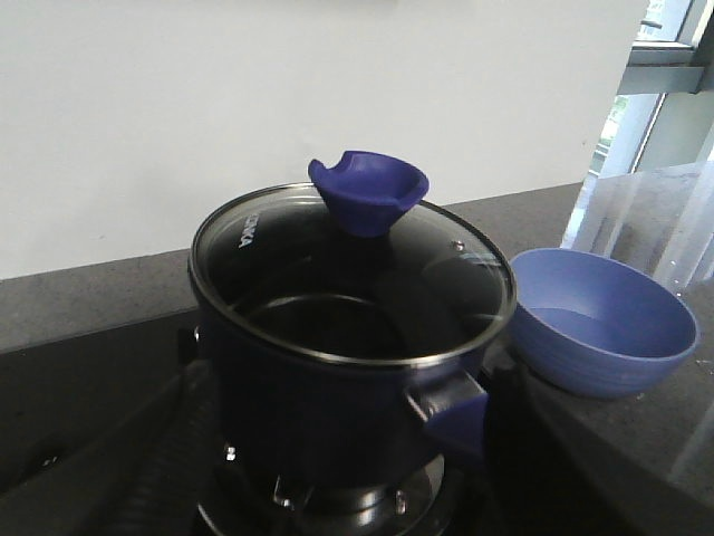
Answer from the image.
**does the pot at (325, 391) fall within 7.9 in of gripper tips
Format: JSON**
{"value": true}

